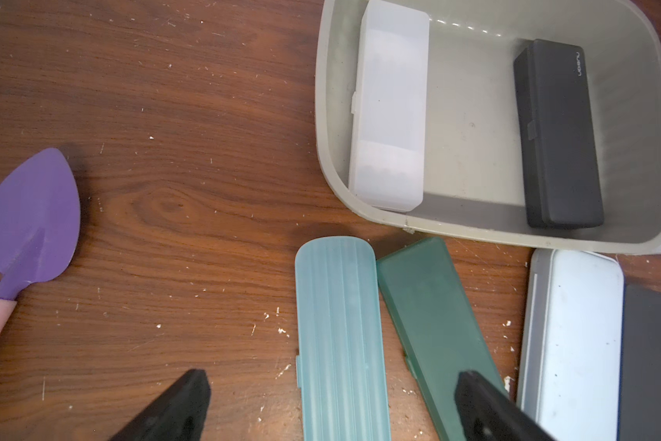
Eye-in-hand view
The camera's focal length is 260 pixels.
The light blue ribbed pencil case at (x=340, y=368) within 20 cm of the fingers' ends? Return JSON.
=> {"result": true}
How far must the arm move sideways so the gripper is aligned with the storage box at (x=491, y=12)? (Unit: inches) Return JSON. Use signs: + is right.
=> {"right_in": 7.3}
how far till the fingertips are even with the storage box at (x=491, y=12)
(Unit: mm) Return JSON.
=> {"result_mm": 309}
